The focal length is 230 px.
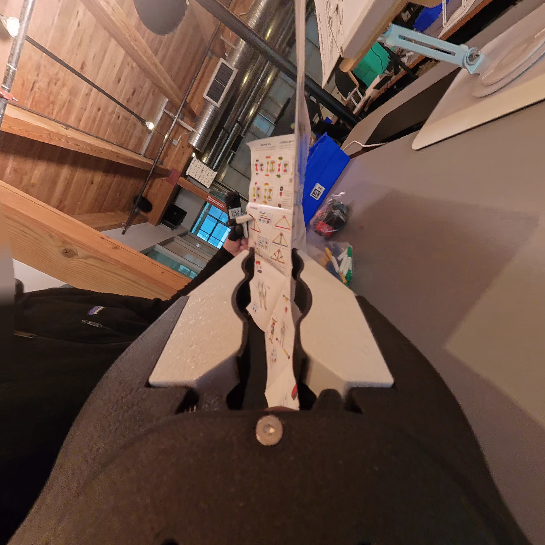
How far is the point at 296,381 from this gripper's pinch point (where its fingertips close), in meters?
0.210

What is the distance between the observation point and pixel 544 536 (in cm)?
9.9

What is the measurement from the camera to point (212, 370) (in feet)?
0.215

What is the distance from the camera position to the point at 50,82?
88.26 inches

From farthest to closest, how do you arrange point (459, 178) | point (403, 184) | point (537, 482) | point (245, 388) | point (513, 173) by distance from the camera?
1. point (245, 388)
2. point (403, 184)
3. point (459, 178)
4. point (513, 173)
5. point (537, 482)

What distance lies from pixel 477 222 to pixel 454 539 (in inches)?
9.63

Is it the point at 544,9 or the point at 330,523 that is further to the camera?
the point at 544,9

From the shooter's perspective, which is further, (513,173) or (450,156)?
(450,156)

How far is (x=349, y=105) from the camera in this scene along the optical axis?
11.394 ft

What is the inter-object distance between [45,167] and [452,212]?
3.911 meters

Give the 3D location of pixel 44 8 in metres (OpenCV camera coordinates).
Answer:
(-1.890, -2.187, 1.898)

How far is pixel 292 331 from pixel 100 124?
427.7 cm

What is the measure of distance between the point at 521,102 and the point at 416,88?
37.0 centimetres

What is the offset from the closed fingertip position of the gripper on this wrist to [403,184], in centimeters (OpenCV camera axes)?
(19.8, -11.8, 19.4)

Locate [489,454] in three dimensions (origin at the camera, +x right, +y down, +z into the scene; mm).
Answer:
(119, 100, 126)

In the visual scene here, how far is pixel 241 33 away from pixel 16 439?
1359mm

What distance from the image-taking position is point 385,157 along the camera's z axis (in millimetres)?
454

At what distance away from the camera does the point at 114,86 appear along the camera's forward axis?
9.697 ft

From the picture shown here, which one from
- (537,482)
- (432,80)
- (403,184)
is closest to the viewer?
(537,482)

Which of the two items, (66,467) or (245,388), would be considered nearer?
(66,467)

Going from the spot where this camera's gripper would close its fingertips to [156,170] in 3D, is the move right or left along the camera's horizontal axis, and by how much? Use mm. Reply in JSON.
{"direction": "left", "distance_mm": 2246}

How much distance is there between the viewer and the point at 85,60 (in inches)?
95.76

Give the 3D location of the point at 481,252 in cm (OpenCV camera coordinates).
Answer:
(17.1, -1.7, 18.7)

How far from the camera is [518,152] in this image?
0.671 feet

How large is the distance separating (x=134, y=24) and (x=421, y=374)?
432.5 centimetres

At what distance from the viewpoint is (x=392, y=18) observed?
0.838 feet

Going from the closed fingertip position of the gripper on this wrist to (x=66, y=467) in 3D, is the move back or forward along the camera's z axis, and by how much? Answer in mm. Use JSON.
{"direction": "back", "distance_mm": 105}
